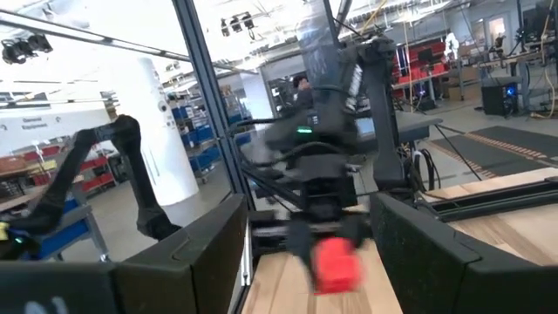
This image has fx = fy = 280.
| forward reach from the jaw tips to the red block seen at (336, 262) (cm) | 13.5 |
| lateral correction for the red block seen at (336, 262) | right |
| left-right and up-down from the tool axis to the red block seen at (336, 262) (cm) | right 4.4, down 14.5 |
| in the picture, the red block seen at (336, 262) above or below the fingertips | below |
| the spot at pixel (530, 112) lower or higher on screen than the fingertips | higher |
